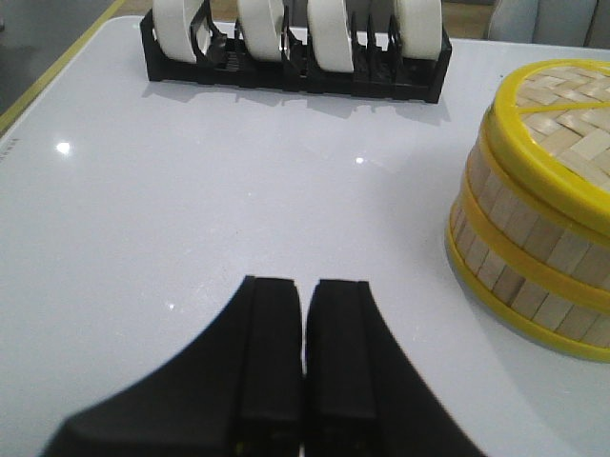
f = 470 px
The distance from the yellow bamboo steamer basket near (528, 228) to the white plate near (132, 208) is 35.7 centimeters.
